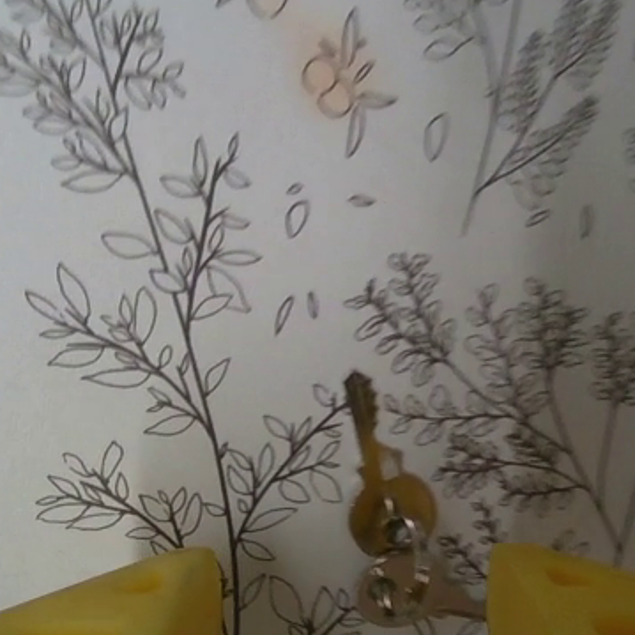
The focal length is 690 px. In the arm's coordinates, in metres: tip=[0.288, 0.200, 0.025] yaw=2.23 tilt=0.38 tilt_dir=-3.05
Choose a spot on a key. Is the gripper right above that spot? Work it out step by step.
Key: at (395, 494)
Spot straight below the gripper: (333, 534)
Error right in the image ≈ 0.010 m
Error up in the image ≈ 0.006 m
Image right, in the arm's axes = (cos(yaw), sin(yaw)) = (cos(2.23), sin(2.23)) = (-0.612, 0.790)
Image up, in the arm's axes = (-sin(yaw), cos(yaw)) = (-0.790, -0.612)
Move = error right × image right + error up × image up = 0.010 × (-0.612, 0.790) + 0.006 × (-0.790, -0.612) = (-0.011, 0.004) m
Target = tip + move = (0.288, 0.200) + (-0.011, 0.004) = (0.277, 0.204) m
Length of the move = √((-0.011)² + 0.004²) = 0.012 m
Lined up (within 0.02 m)? 0.012 < 0.02, so yes
